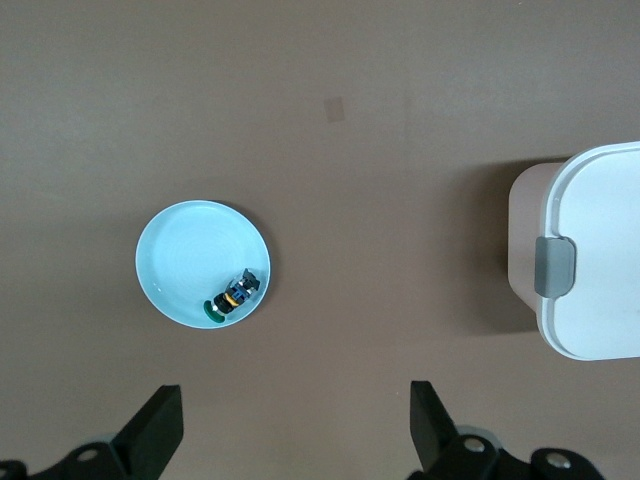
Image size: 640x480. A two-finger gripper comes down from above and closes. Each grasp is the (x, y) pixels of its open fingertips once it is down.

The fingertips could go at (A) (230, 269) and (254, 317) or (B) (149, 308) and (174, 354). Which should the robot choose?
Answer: A

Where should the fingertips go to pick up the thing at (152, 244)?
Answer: [[222, 279], [258, 311]]

